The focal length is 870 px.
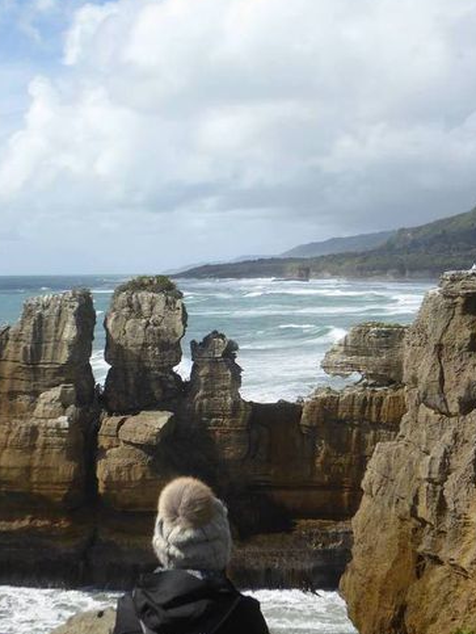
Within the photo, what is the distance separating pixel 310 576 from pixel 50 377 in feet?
22.5

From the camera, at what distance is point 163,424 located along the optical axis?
59.2 ft

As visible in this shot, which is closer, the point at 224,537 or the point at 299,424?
the point at 224,537

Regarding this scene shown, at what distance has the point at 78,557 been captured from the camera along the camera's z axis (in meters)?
17.5

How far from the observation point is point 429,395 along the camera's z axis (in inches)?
338

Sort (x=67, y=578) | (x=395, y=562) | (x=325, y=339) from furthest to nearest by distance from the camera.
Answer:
(x=325, y=339), (x=67, y=578), (x=395, y=562)

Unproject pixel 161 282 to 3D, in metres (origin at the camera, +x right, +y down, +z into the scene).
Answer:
(-1.88, -0.83, 21.47)

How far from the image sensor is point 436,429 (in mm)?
8380

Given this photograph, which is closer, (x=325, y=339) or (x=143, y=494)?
(x=143, y=494)

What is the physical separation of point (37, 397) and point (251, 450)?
4789 mm

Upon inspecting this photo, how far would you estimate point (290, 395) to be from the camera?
2746 centimetres

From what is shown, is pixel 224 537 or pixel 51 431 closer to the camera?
pixel 224 537

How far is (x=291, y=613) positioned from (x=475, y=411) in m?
9.08

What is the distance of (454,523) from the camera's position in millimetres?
7619

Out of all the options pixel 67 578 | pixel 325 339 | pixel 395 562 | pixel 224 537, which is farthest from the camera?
pixel 325 339

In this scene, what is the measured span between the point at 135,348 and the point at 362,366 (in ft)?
16.9

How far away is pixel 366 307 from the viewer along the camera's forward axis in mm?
61759

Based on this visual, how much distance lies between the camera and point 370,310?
2308 inches

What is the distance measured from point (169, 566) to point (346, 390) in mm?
16692

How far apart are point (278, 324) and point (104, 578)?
36.7 meters

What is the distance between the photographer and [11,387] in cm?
1829

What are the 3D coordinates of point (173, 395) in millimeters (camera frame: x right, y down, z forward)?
(-1459, 1788, 19625)

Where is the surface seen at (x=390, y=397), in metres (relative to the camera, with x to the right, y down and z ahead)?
(3.21, 1.70, 18.49)
